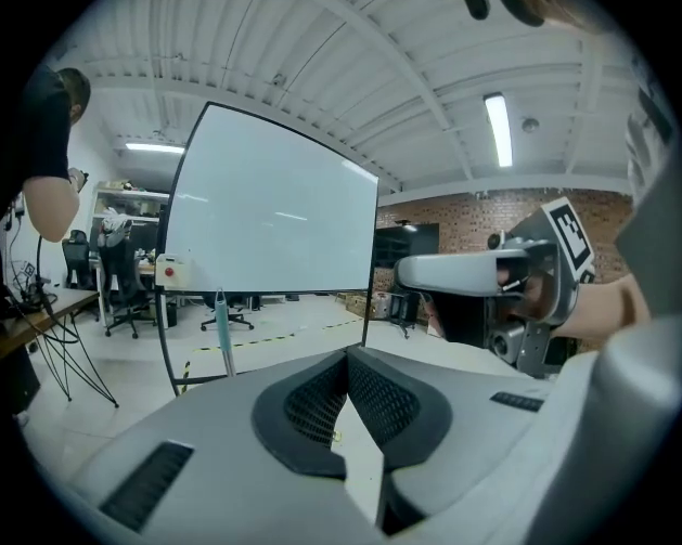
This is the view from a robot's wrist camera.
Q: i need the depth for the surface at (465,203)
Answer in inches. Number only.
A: 87.0
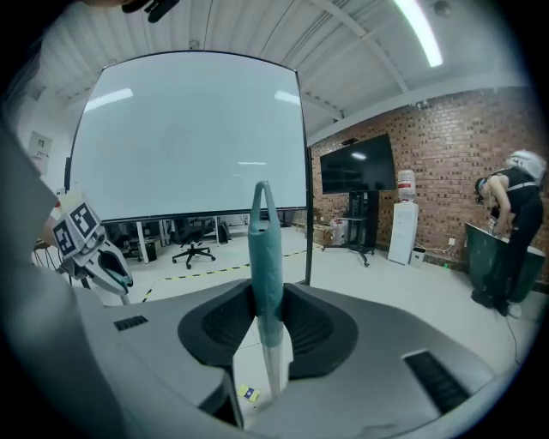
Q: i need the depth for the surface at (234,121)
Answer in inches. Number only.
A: 17.9
